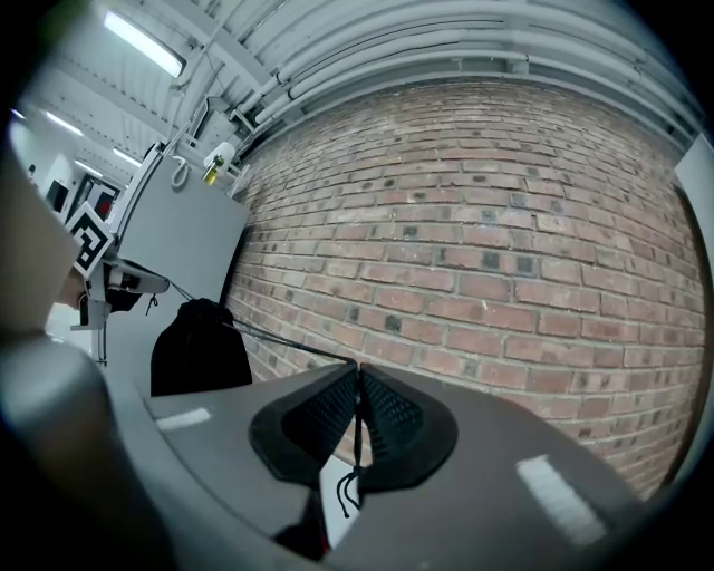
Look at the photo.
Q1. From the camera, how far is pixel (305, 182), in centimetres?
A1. Around 69 centimetres.

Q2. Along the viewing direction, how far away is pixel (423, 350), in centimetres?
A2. 33 centimetres.

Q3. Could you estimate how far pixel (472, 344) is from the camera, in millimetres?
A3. Roughly 293 millimetres from the viewpoint.

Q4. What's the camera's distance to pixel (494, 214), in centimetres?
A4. It's roughly 32 centimetres from the lens.

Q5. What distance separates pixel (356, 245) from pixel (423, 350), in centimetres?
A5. They're about 32 centimetres apart.

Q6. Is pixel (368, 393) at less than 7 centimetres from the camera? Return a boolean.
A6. False

